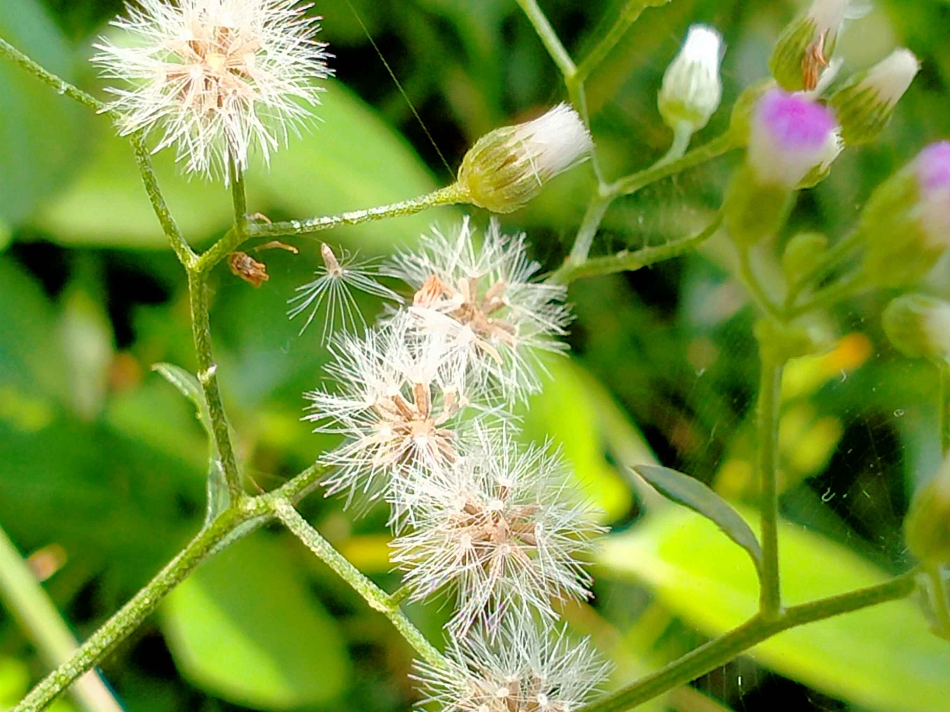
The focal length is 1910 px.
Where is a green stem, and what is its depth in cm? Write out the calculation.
Pixel: (768, 484)
Opposite edges: (763, 347), (768, 618)
Apparent size = √((768 − 763)² + (618 − 347)²) = 271 px
Physical size ≈ 1.1 cm
Distance from the camera = focal length × physical size / apparent size = 1910 × 1.1 / 271 = 7.8 cm
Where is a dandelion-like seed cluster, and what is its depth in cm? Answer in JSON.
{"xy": [475, 512], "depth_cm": 9.6}
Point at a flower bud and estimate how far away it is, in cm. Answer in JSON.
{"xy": [932, 212], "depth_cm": 7.9}
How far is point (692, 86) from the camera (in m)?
0.102
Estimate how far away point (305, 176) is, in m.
0.134
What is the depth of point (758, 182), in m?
0.080
